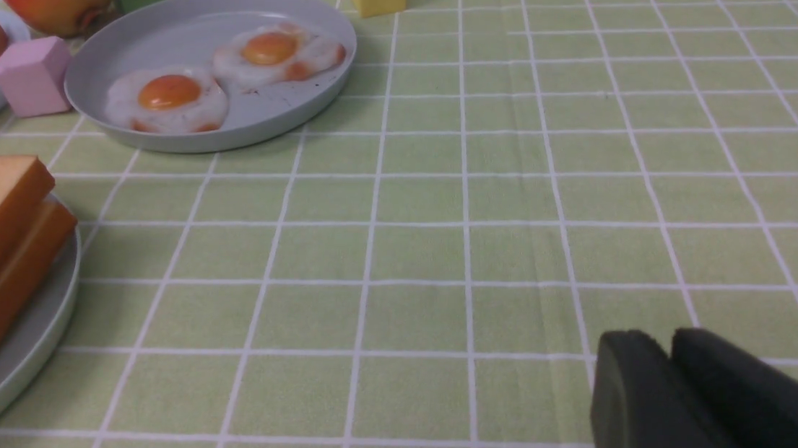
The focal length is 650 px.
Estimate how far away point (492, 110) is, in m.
0.40
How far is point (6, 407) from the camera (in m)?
0.27
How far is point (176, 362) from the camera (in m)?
0.28
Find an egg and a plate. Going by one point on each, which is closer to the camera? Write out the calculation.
Egg: pixel (167, 100), depth ≈ 40.9 cm
Plate: pixel (173, 32), depth ≈ 48.7 cm
Comparison: 40.9 < 48.7
Closer: egg
